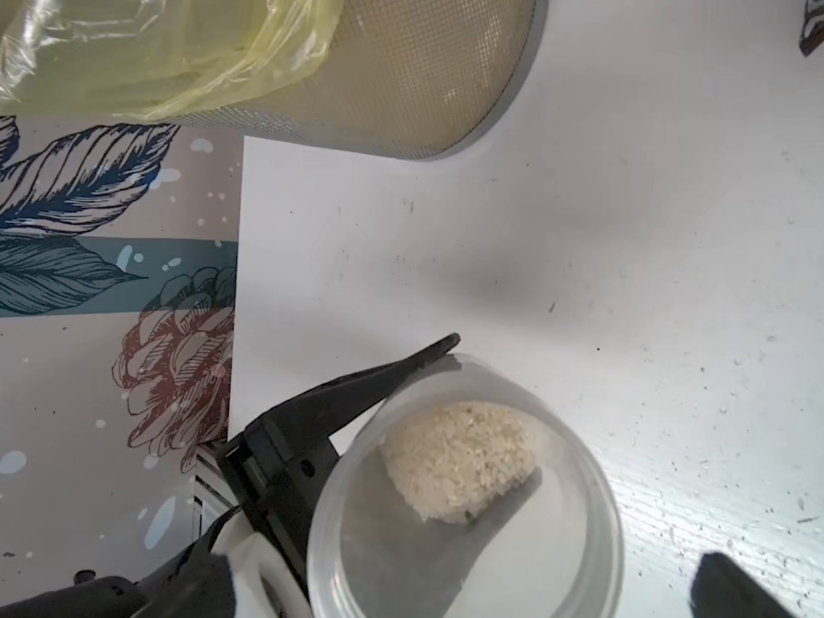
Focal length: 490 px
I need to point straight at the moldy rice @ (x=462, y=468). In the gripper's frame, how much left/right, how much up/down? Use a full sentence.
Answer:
The alignment correction needed for the moldy rice @ (x=462, y=468) in the gripper's frame is 2 mm to the left and 55 mm down.
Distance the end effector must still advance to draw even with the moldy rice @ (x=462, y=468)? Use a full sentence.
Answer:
Along where the gripper points, the separation between its tips and the moldy rice @ (x=462, y=468) is 83 mm.
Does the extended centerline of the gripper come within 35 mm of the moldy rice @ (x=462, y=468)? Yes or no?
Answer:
no
